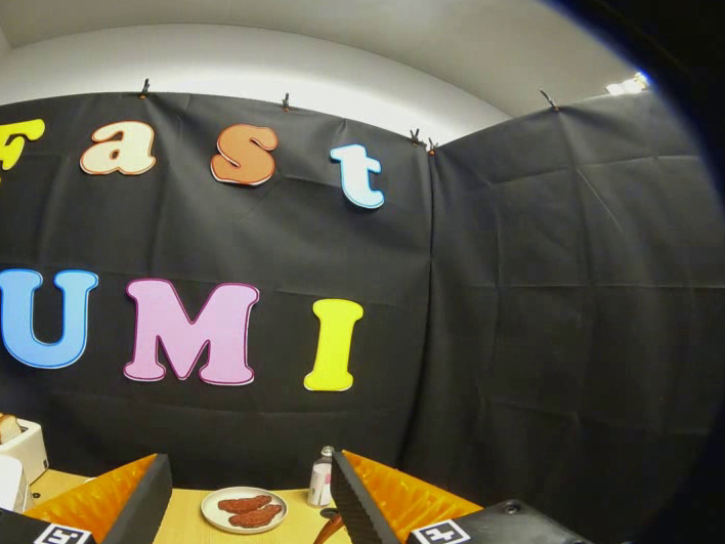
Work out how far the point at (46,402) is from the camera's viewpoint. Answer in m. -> 0.501 meters
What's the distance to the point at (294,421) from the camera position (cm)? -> 86.5 centimeters
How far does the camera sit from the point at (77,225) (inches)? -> 25.1 inches
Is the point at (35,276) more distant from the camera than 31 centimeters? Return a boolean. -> True
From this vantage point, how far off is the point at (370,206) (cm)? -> 117.4 centimeters
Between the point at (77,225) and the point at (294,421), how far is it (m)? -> 0.910 meters
